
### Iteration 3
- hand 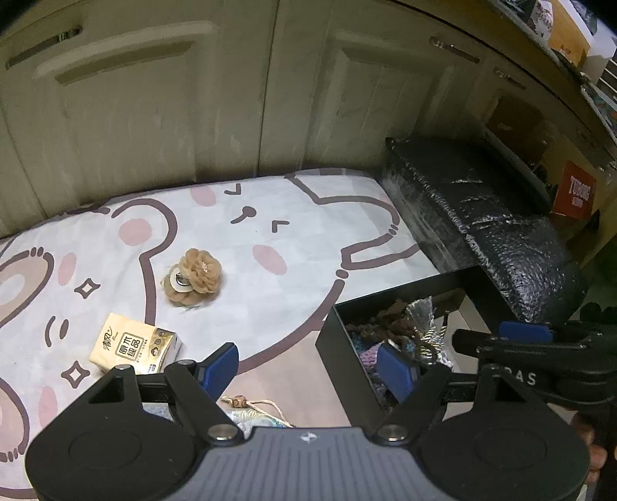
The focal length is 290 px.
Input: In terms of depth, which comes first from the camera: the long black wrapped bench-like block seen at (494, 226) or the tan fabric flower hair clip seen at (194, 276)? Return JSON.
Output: {"value": "tan fabric flower hair clip"}
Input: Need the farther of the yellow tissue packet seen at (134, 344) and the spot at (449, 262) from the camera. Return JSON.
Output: {"value": "spot at (449, 262)"}
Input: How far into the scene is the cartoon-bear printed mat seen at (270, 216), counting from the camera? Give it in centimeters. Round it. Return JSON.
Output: {"value_cm": 36}
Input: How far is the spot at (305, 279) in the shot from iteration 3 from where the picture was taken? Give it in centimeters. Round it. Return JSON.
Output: {"value_cm": 31}

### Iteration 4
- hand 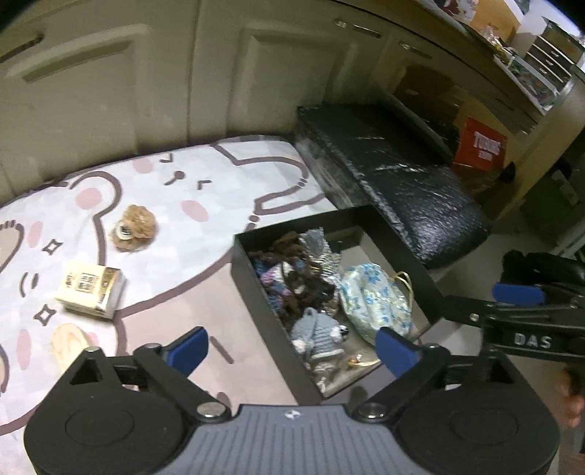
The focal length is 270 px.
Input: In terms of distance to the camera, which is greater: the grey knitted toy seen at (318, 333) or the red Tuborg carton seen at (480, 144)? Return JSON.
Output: {"value": "red Tuborg carton"}
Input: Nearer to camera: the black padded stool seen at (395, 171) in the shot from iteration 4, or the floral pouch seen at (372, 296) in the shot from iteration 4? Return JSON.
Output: {"value": "floral pouch"}

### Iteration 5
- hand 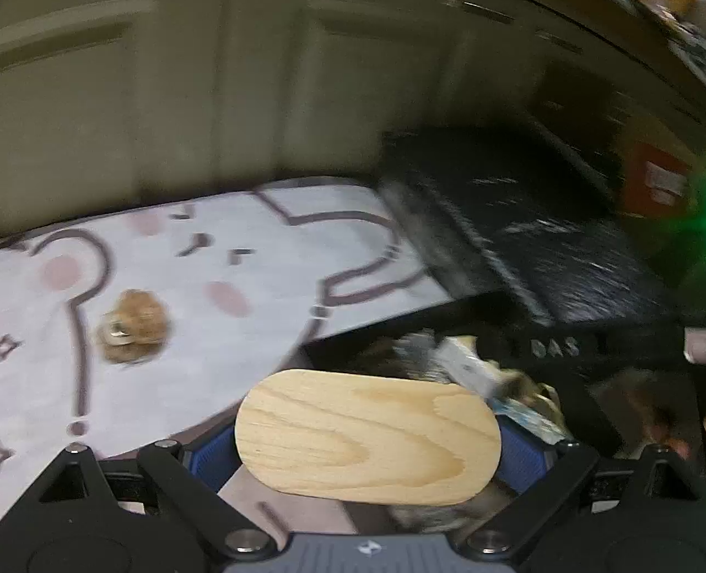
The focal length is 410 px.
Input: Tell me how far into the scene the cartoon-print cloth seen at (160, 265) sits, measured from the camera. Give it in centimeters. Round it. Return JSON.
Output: {"value_cm": 36}
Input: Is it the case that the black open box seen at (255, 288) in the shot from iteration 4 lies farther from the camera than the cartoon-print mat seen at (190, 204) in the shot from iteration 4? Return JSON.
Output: {"value": false}

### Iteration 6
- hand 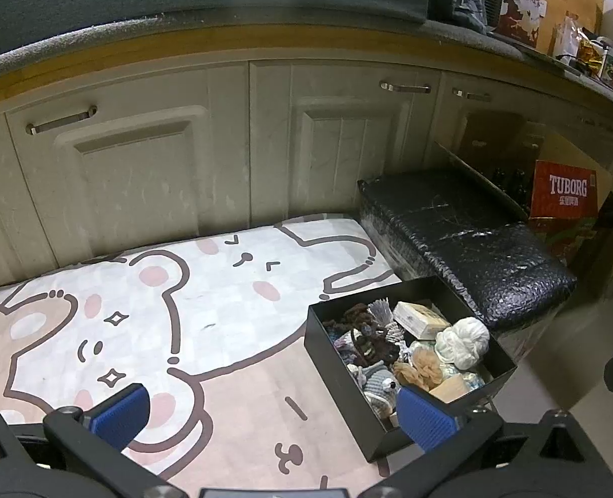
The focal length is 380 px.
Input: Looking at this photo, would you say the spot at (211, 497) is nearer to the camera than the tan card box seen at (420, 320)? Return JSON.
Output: {"value": true}
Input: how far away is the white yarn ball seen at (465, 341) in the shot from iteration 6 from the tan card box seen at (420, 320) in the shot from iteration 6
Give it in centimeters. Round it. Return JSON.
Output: {"value_cm": 6}
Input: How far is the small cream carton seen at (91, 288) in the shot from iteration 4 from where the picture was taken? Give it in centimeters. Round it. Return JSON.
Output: {"value_cm": 23}
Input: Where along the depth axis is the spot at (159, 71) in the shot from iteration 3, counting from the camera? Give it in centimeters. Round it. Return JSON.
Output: {"value_cm": 22}
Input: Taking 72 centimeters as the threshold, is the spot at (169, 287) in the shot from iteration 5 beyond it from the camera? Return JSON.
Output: {"value": false}
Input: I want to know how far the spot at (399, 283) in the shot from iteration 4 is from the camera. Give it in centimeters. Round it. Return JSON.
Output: {"value_cm": 34}
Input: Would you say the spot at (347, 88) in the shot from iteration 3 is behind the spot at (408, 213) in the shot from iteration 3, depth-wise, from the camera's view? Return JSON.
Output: {"value": false}
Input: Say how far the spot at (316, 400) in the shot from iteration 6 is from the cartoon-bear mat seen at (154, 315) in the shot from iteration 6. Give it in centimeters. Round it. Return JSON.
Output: {"value_cm": 25}
